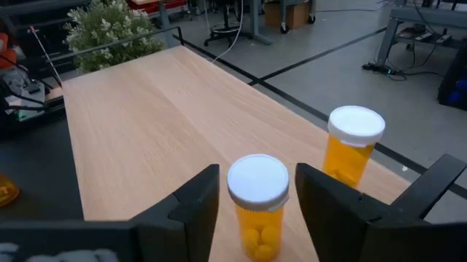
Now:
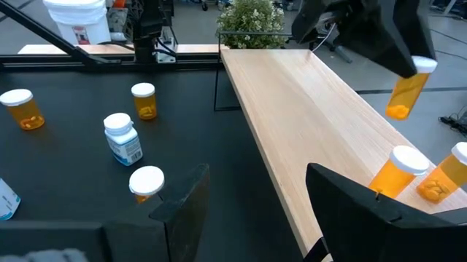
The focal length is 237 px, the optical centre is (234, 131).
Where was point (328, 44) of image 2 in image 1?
[245, 33]
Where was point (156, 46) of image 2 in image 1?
[11, 102]
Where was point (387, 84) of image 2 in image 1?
[309, 53]
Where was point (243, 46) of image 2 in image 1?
[107, 67]
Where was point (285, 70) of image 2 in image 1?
[146, 81]
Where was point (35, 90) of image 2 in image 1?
out of view
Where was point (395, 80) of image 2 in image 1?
[313, 47]
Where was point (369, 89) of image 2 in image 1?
[295, 62]
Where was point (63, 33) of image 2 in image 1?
out of view
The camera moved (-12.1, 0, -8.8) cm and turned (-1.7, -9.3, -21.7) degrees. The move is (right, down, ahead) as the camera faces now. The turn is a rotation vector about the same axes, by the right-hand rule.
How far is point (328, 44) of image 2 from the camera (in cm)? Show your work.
Same point in image 1: (245, 33)
Lens distortion: small
With the camera's turn undone = (245, 33) rotated by (1.7, 9.3, 21.7) degrees = (323, 40)
Disparity in x = 323 - 328 = -5 px, too small to triangulate
Estimated depth ≈ 309.7 cm
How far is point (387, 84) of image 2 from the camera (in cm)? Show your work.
Same point in image 1: (309, 53)
Lens distortion: small
With the camera's turn undone = (309, 53) rotated by (1.7, 9.3, 21.7) degrees = (382, 83)
Disparity in x = 382 - 387 = -5 px, too small to triangulate
Estimated depth ≈ 248.6 cm
